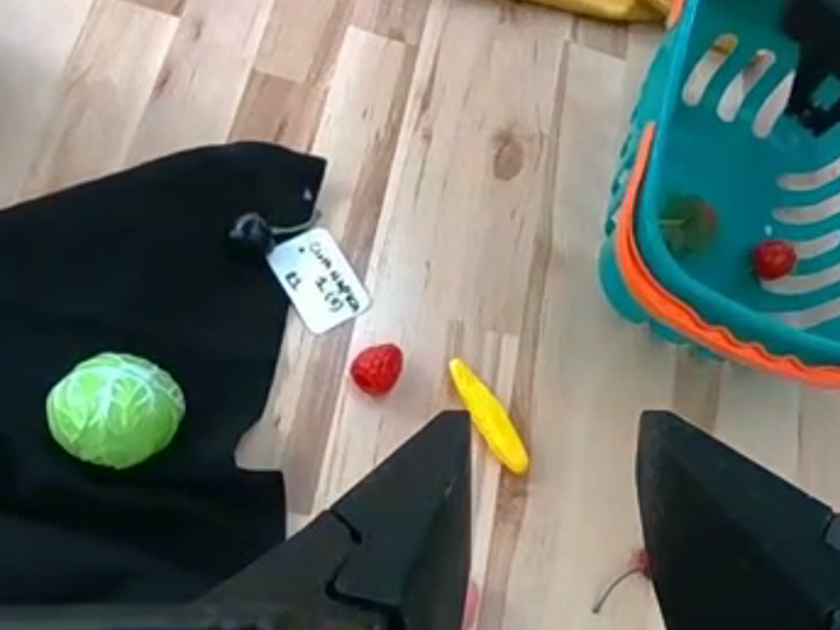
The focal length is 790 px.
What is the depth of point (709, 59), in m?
0.528
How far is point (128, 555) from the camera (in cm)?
31.8
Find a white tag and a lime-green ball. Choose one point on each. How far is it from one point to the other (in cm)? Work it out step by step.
White tag: pixel (316, 282), depth ~ 40.7 cm
Lime-green ball: pixel (113, 406), depth ~ 31.9 cm
Gap in the image plane ~ 8.3 cm
Depth gap = 40.7 - 31.9 = 8.8 cm
Total distance = sqrt(gap in the image plane**2 + depth gap**2) = sqrt(8.3**2 + 8.8**2) = 12.1 cm
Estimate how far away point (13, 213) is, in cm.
36.1
